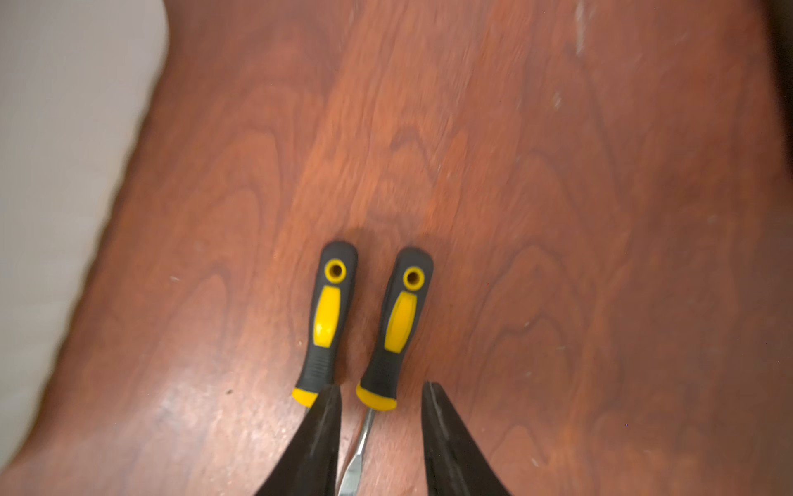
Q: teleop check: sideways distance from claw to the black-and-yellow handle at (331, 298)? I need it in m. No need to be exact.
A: 0.02 left
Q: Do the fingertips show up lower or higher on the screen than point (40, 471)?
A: higher
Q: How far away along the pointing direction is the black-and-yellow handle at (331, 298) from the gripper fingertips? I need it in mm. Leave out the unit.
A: 25
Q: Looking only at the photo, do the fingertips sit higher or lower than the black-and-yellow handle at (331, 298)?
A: lower
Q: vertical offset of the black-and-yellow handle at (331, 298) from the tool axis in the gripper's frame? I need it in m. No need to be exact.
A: 0.02 up
